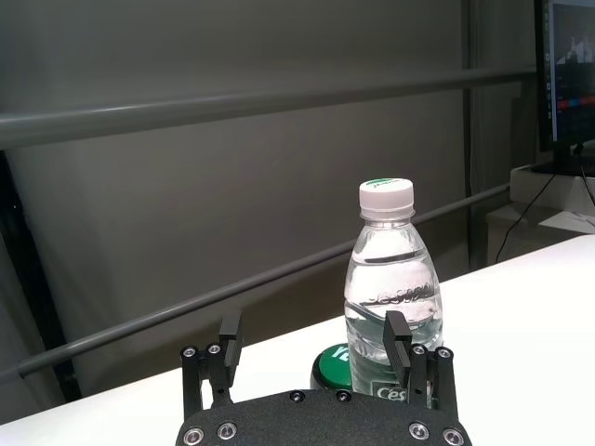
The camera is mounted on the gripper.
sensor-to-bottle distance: 7.7in.
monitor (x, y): (x=567, y=75)
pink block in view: No.
